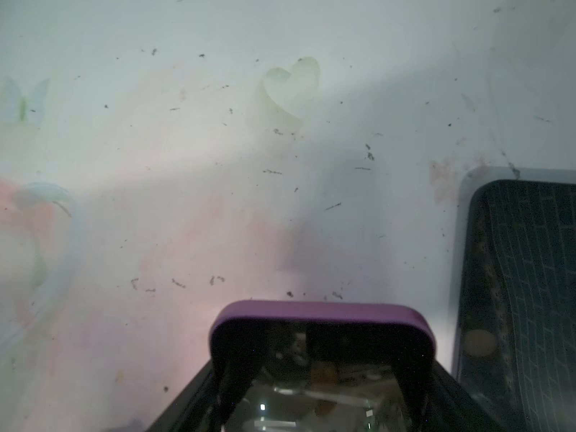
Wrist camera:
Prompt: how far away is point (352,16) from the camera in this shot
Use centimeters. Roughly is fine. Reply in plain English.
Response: About 14 centimetres.

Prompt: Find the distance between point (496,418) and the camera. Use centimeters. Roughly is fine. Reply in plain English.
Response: That's 10 centimetres.

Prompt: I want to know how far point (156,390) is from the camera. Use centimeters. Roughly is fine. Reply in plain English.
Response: Point (156,390) sits about 15 centimetres away.

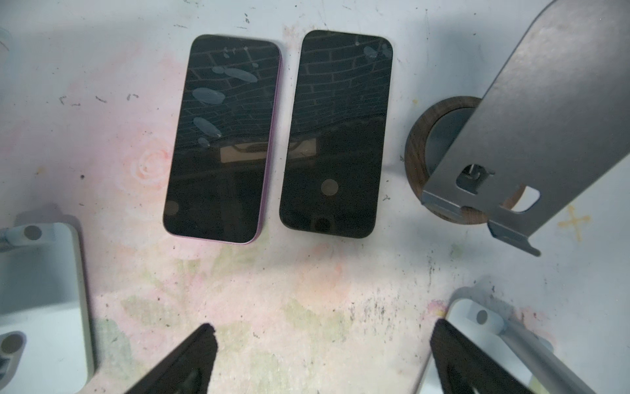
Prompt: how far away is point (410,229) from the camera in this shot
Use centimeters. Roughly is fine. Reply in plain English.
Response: About 17 centimetres.

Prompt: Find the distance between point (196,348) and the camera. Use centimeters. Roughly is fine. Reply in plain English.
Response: That's 8 centimetres.

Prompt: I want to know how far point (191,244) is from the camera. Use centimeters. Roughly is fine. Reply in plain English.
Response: Point (191,244) sits about 17 centimetres away.

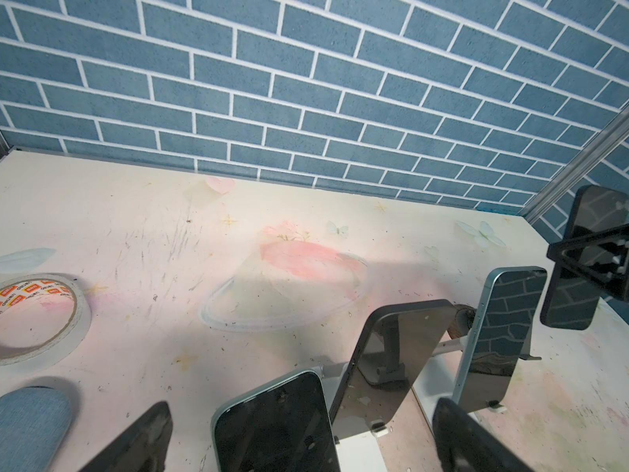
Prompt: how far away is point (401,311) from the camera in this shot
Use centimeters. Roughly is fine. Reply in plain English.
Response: About 17 centimetres.

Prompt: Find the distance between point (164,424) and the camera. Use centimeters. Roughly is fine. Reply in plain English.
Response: That's 8 centimetres.

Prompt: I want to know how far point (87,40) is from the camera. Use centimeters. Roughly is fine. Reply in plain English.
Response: Point (87,40) sits about 37 centimetres away.

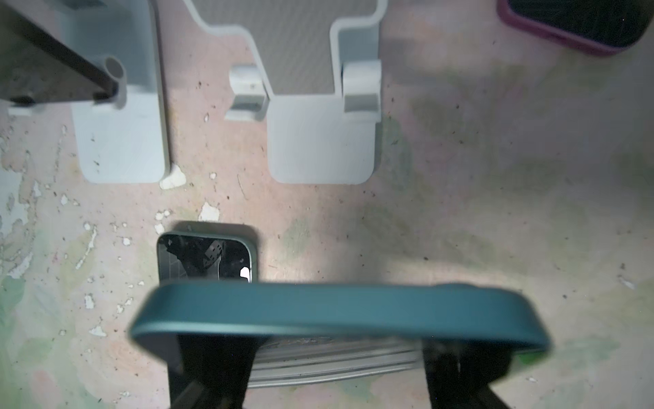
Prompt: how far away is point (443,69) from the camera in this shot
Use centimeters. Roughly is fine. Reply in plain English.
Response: About 13 centimetres.

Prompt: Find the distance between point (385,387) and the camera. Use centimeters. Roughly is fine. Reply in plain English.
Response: That's 16 centimetres.

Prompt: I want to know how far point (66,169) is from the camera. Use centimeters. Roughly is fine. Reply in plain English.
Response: Point (66,169) sits about 17 centimetres away.

